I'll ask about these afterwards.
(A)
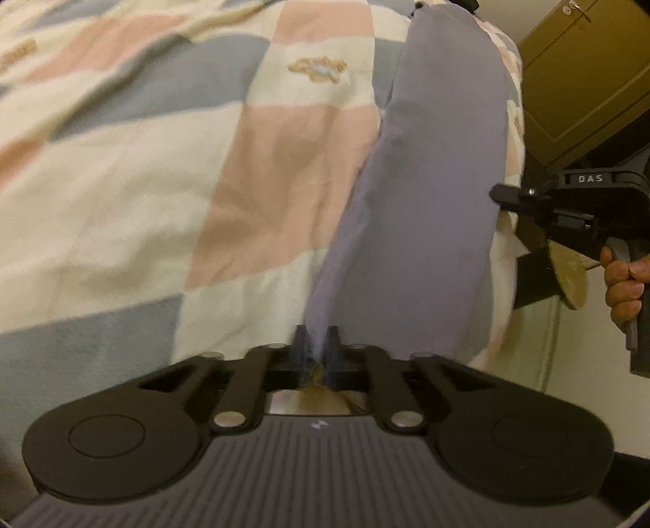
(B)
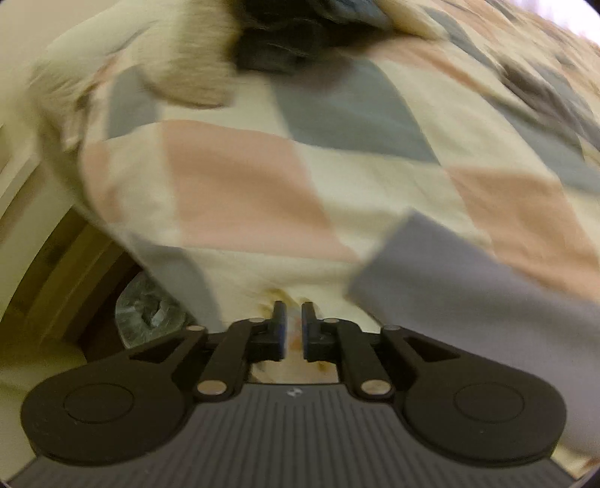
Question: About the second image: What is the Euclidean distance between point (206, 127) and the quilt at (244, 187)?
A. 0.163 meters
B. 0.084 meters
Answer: B

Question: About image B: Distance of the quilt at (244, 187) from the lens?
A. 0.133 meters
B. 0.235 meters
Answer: B

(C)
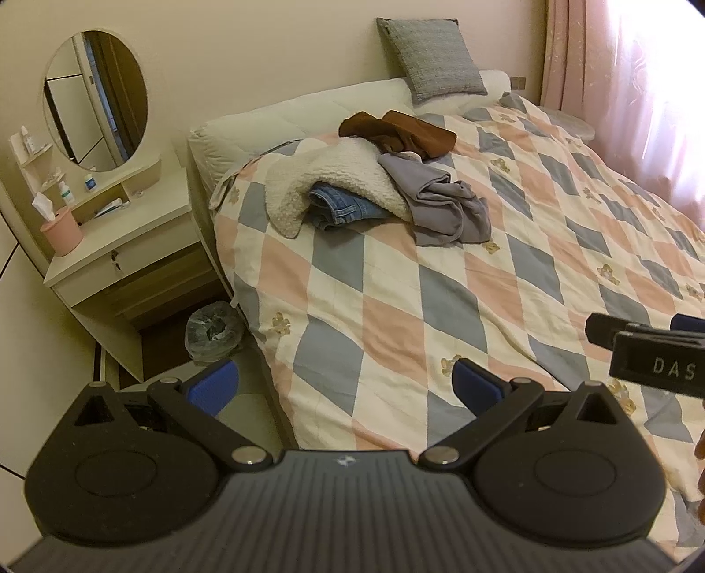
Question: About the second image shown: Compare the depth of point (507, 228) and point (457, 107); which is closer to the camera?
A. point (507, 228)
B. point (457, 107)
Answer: A

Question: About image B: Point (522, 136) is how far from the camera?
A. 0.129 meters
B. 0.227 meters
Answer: B

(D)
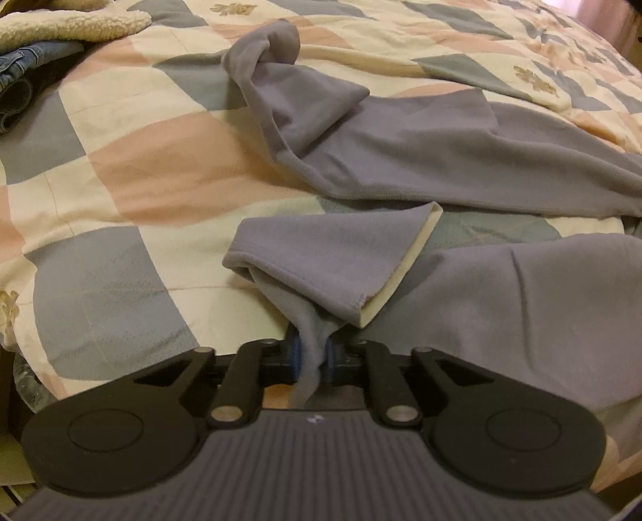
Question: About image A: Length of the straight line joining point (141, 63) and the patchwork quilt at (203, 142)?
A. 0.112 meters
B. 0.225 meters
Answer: A

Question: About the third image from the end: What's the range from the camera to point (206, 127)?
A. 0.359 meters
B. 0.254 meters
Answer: B

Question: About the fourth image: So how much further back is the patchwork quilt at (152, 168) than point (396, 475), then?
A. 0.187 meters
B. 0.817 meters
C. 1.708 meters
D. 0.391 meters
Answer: A

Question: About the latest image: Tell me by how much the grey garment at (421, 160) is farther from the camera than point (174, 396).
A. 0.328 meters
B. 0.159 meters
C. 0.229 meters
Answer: B

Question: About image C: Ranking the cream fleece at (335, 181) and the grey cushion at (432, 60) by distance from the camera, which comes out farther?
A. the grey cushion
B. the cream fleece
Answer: A

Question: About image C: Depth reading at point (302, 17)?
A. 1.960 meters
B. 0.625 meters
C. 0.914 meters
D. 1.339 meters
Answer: C

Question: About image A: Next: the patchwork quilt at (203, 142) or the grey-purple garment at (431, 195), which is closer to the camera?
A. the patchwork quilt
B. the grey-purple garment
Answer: A

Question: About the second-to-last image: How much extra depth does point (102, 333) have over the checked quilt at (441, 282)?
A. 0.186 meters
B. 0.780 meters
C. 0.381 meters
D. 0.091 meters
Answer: C

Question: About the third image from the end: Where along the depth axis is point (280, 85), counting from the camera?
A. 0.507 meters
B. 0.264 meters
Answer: B

